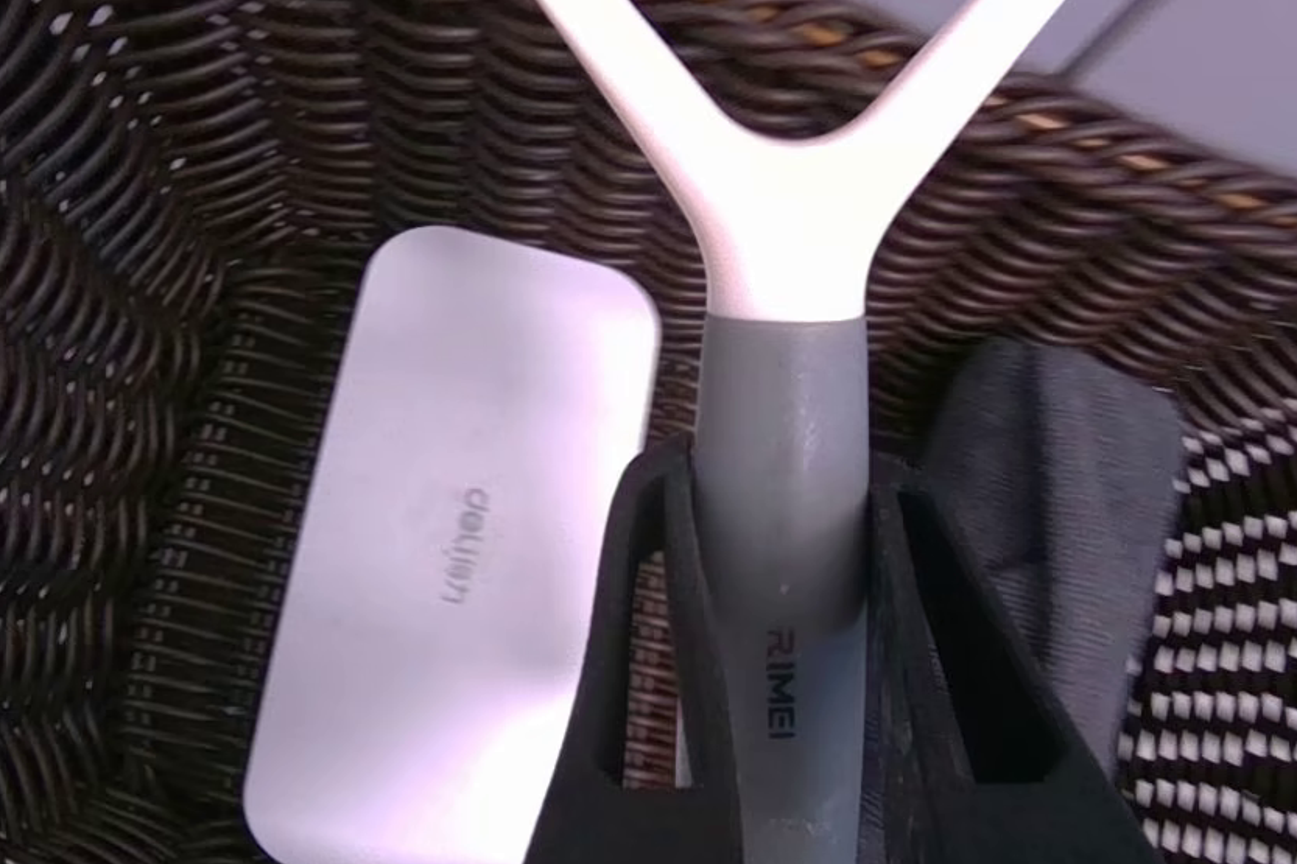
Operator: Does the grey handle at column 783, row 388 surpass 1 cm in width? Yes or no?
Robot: yes
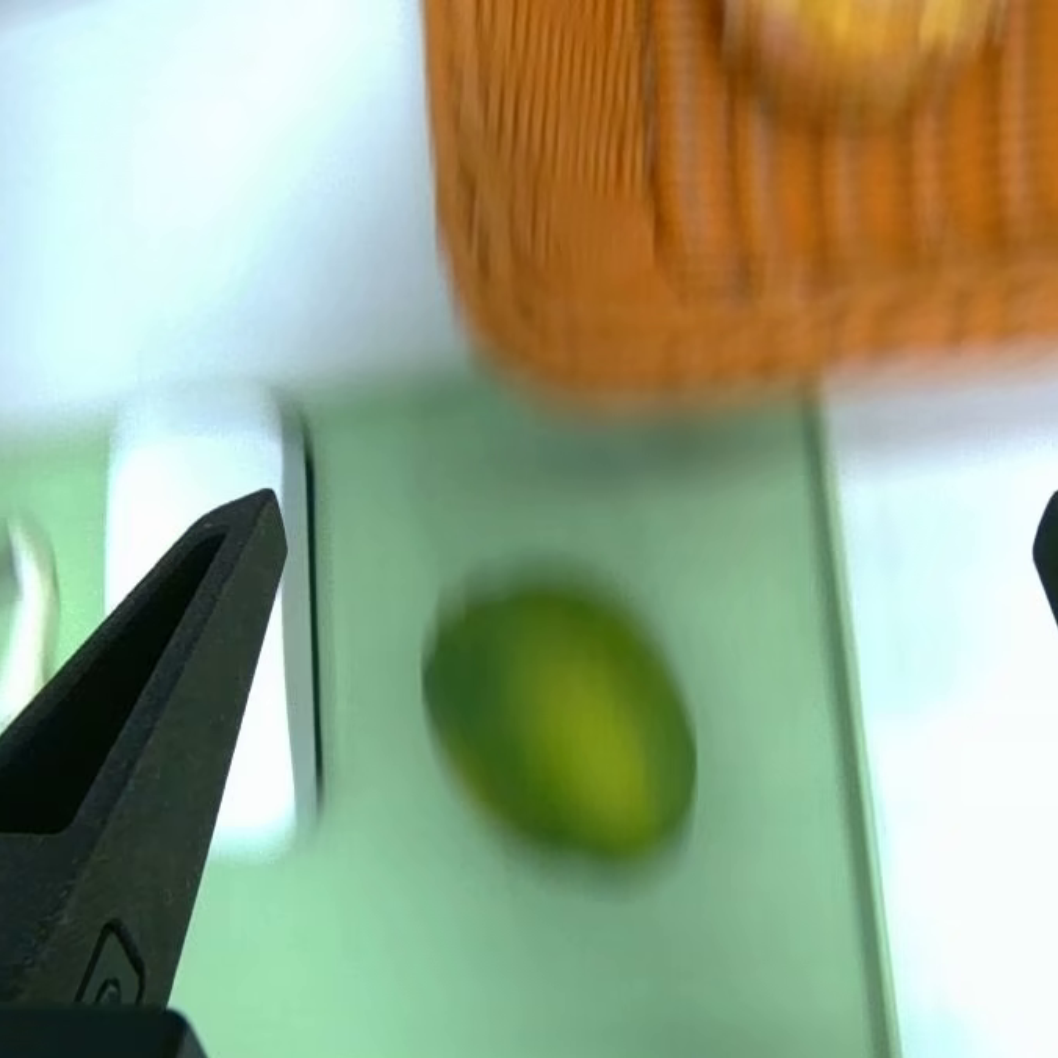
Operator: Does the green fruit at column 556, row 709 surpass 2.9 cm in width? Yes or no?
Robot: yes
